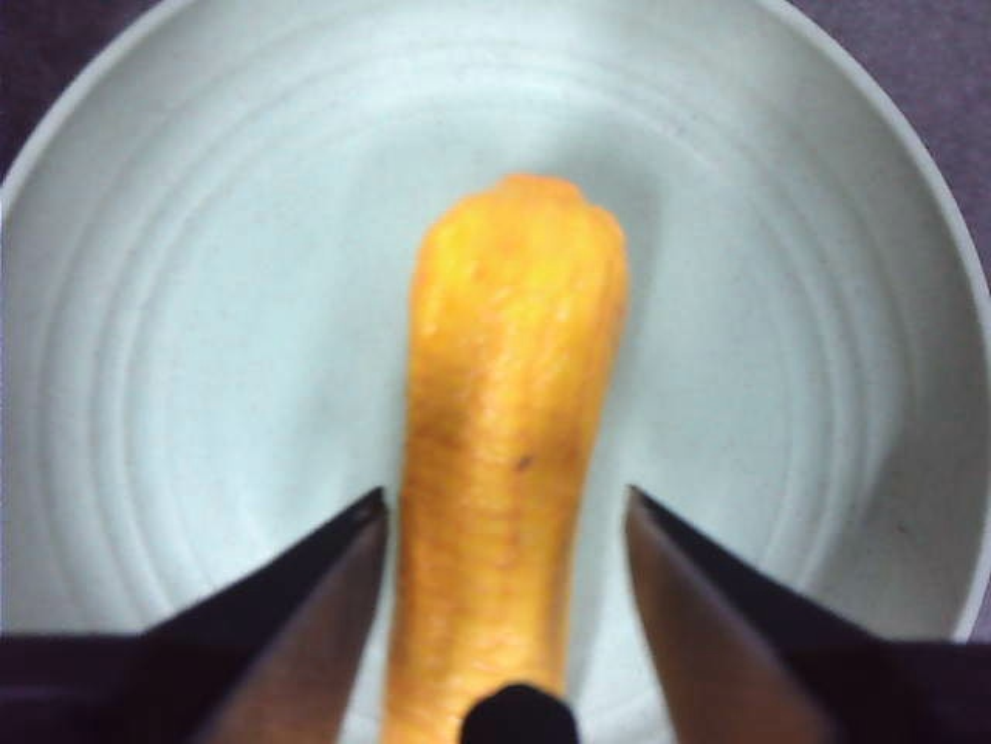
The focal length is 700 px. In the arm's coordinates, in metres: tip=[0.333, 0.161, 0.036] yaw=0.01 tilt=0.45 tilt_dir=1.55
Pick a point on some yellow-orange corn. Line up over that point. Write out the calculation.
Yellow-orange corn: at (511, 420)
Spot straight below the gripper: (507, 504)
Gap right in the picture ≈ 0.000 m
Gap up in the picture ≈ 0.016 m
Picture right, in the arm's axes = (cos(yaw), sin(yaw)) = (cos(0.01), sin(0.01)) = (1.000, 0.010)
Picture up, in the arm's axes = (-sin(yaw), cos(yaw)) = (-0.010, 1.000)
Move = gap right · picture right + gap up · picture up = 0.000 · (1.000, 0.010) + 0.016 · (-0.010, 1.000) = (0.000, 0.016) m
Goal = tip + move = (0.333, 0.161) + (0.000, 0.016) = (0.333, 0.177) m
Length of the move = √(0.000² + 0.016²) = 0.016 m
Lined up already (within 0.02 m)? 0.016 < 0.02, so yes
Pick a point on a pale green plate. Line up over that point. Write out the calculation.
Pale green plate: at (203, 310)
Spot straight below the gripper: (507, 504)
Gap right in the picture ≈ -0.067 m
Gap up in the picture ≈ 0.041 m
Picture right, in the arm's axes = (cos(yaw), sin(yaw)) = (cos(0.01), sin(0.01)) = (1.000, 0.010)
Picture up, in the arm's axes = (-sin(yaw), cos(yaw)) = (-0.010, 1.000)
Move = gap right · picture right + gap up · picture up = -0.067 · (1.000, 0.010) + 0.041 · (-0.010, 1.000) = (-0.067, 0.040) m
Goal = tip + move = (0.333, 0.161) + (-0.067, 0.040) = (0.266, 0.201) m
Length of the move = √((-0.067)² + 0.040²) = 0.078 m
Lined up already (within 0.02 m)? 0.078 ≥ 0.02, so no
